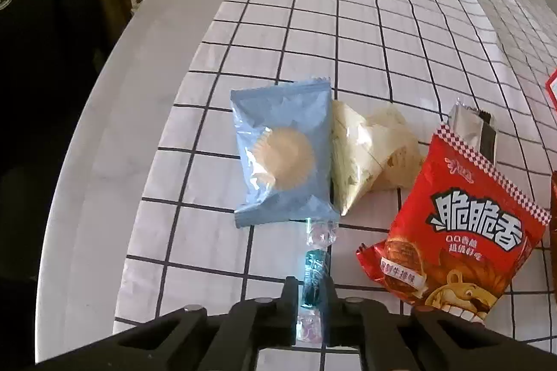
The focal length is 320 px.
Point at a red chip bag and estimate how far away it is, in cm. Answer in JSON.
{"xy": [465, 228], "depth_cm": 16.7}
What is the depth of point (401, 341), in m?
0.073
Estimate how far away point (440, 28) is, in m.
0.320
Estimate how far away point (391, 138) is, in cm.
18.0
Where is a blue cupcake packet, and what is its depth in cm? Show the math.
Position in the image: (281, 122)
Edge pixels: (278, 85), (287, 219)
Span in the image = sqrt((287 - 278)^2 + (219 - 85)^2) = 134 px
Actual span: about 8.1 cm
Distance from the camera = focal length * actual span / span in the image = 320 * 8.1 / 134 = 19.3 cm
